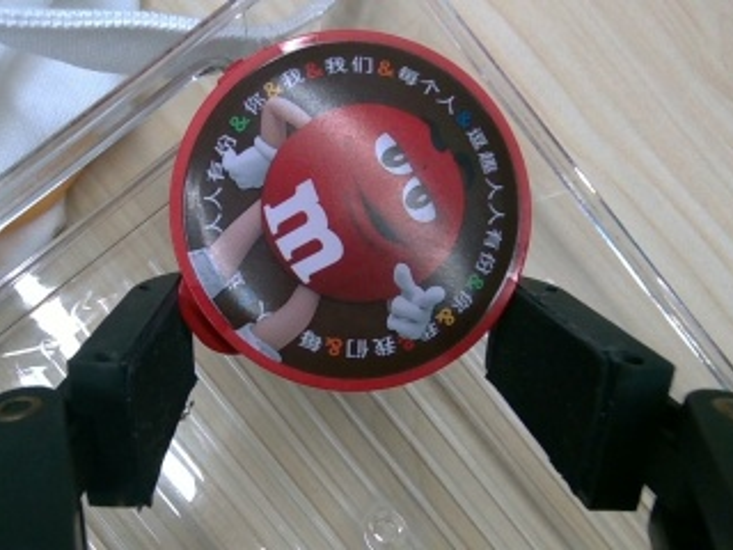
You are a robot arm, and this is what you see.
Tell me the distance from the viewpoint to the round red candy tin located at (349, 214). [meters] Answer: about 0.076 m
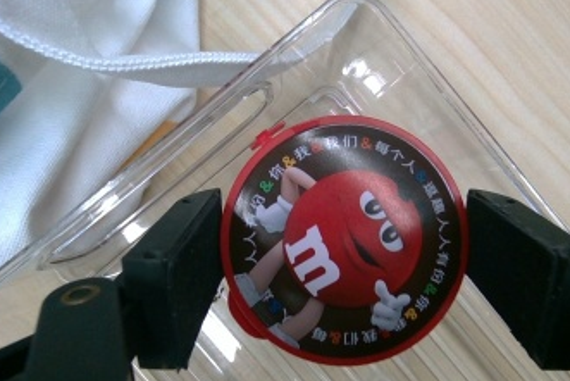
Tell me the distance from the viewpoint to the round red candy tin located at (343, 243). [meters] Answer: about 0.078 m
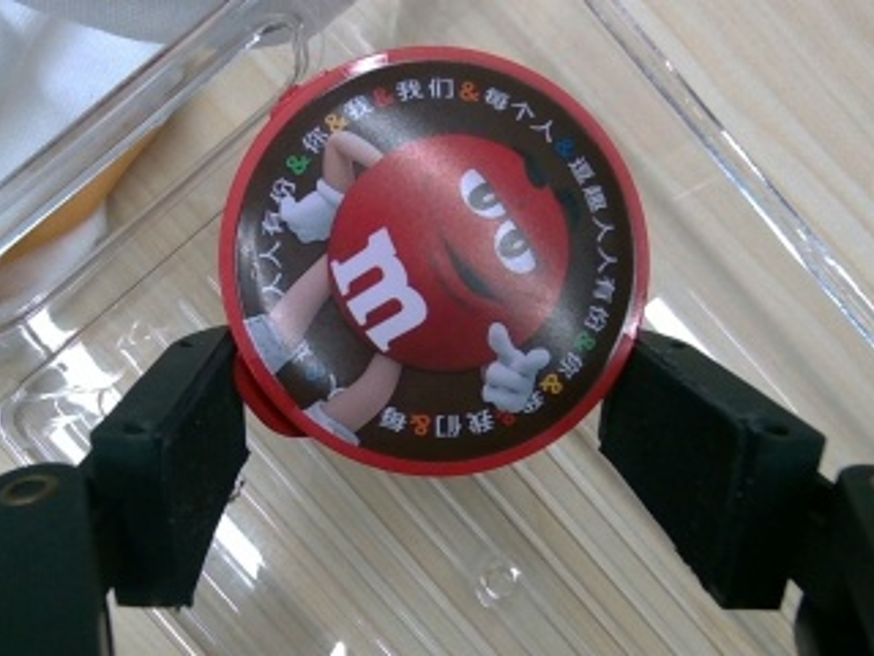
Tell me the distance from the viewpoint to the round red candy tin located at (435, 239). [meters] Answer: about 0.077 m
